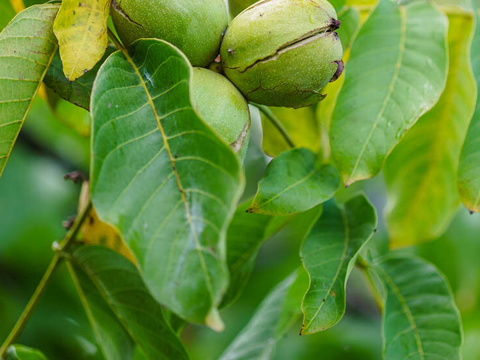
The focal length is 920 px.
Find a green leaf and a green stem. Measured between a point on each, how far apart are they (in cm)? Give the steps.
Green leaf: pixel (162, 177), depth ≈ 32.8 cm
Green stem: pixel (44, 281), depth ≈ 41.2 cm
Gap in the image plane ≈ 8.9 cm
Depth gap = 41.2 - 32.8 = 8.4 cm
Total distance = √(gap in the image plane² + depth gap²) = √(8.9² + 8.4²) = 12.2 cm
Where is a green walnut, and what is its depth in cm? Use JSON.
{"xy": [283, 49], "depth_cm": 37.2}
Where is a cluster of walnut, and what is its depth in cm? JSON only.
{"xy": [240, 45], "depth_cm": 37.3}
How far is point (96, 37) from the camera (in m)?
0.359
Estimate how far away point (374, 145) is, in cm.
39.2
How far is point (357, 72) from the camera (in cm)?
41.5
